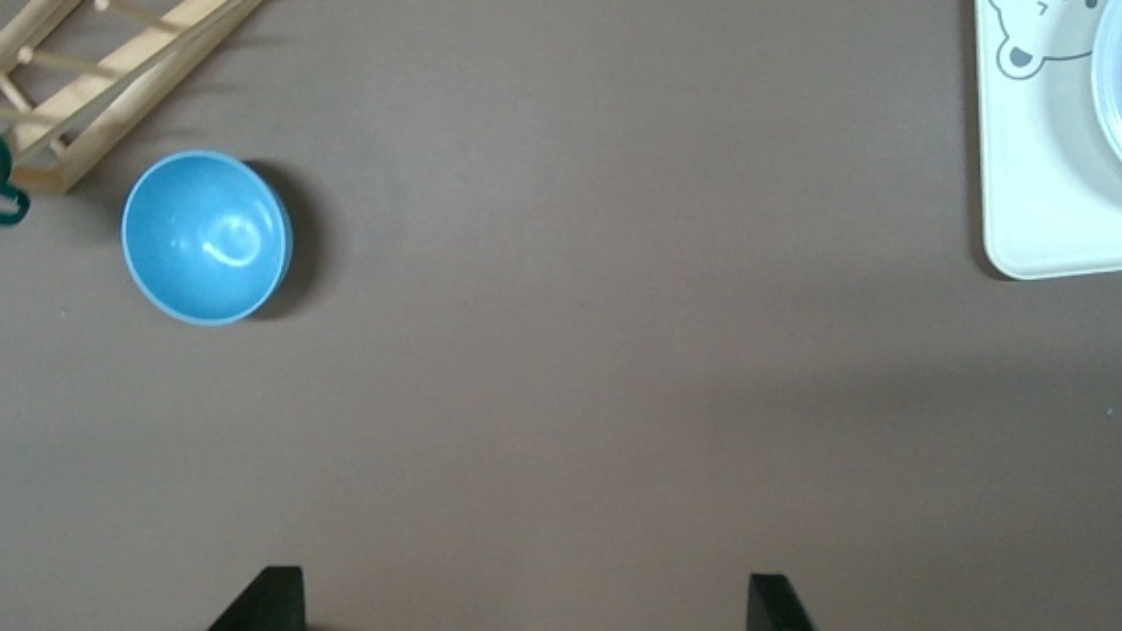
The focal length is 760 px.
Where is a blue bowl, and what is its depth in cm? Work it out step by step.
Position in the image: (204, 230)
Endpoints: (143, 177), (266, 300)
Apparent size = √((266 - 143)² + (300 - 177)²) = 174 px
True size ≈ 13.3 cm
Depth = focal length × true size / apparent size = 760 × 13.3 / 174 = 58.1 cm
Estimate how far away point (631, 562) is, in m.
0.652
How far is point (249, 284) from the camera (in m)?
0.622
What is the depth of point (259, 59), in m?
0.615
